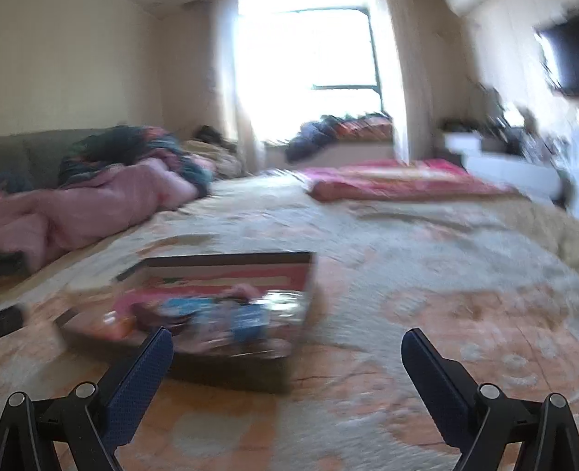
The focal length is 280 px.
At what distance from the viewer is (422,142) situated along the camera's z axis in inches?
103.22

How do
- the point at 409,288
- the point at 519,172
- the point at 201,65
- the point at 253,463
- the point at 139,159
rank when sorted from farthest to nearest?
the point at 201,65
the point at 519,172
the point at 139,159
the point at 409,288
the point at 253,463

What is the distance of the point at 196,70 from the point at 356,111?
1926 millimetres

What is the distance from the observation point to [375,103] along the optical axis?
3.184m

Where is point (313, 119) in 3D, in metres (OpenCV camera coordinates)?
(0.272, -1.316, 3.034)

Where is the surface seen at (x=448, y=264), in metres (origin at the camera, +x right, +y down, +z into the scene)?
(0.241, 0.041, 0.380)

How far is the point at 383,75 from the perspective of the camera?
9.903 ft

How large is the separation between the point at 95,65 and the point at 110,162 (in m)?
1.367

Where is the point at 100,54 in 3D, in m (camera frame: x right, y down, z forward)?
(-1.620, -1.604, 1.667)

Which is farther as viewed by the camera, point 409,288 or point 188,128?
point 188,128

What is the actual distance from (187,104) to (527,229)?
10.350ft

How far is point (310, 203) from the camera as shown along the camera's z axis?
0.859 meters

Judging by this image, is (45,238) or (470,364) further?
(45,238)

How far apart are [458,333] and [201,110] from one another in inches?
122.37

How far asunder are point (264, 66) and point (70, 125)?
2.427m

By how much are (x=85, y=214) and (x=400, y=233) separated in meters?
0.880

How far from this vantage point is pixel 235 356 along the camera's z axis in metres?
0.195

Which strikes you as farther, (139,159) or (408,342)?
(139,159)

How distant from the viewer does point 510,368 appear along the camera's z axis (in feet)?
0.564

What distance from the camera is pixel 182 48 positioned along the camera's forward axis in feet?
8.496

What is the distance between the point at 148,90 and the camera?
2472 mm

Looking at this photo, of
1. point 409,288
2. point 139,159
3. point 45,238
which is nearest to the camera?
point 409,288

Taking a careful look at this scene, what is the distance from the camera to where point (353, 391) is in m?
0.193
